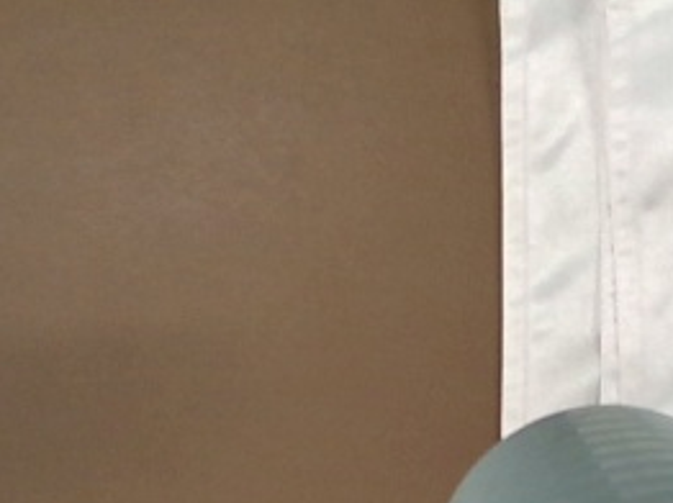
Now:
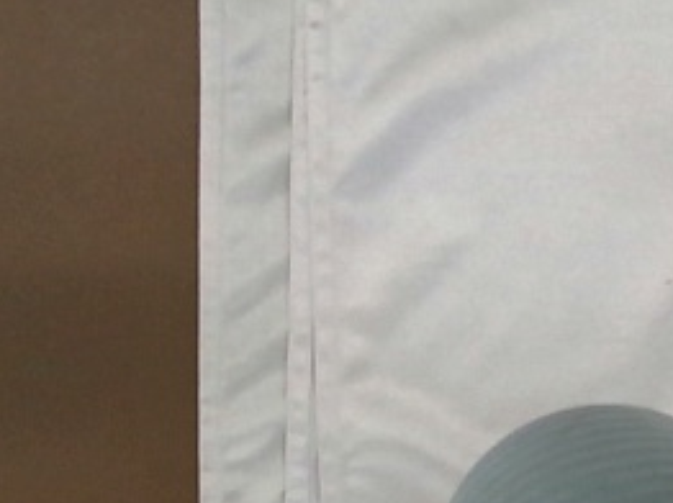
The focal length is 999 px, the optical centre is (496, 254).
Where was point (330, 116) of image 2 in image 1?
[641, 344]
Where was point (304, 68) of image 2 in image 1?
[614, 296]
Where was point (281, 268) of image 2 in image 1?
hidden
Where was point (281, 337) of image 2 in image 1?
out of view
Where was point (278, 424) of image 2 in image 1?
out of view
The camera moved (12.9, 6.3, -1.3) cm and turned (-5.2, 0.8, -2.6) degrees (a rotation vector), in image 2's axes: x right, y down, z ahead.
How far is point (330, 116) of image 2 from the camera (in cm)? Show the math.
In image 1: (641, 344)
Lens distortion: small
Corrected for the turn = (641, 344) rotated by (5.2, -0.8, 2.6) degrees = (624, 259)
Parallax in x = 624 − 330 = 294 px
Pixels from centre = 624 − 496 = 128 px
Depth = (focal length × move right − pixels from centre × move ahead) ÷ parallax = (999 × 12.9 − 128 × (-1.3)) ÷ 294 = (12887.1 − (-166.4)) ÷ 294 = 13053.5 ÷ 294 = 44.4 cm
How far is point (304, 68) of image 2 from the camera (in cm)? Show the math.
In image 1: (614, 296)
Lens distortion: small
Corrected for the turn = (614, 296) rotated by (5.2, -0.8, 2.6) degrees = (600, 210)
Parallax in x = 600 − 304 = 296 px
Pixels from centre = 600 − 496 = 104 px
Depth = (focal length × move right − pixels from centre × move ahead) ÷ parallax = (999 × 12.9 − 104 × (-1.3)) ÷ 296 = (12887.1 − (-135.2)) ÷ 296 = 13022.3 ÷ 296 = 44.0 cm
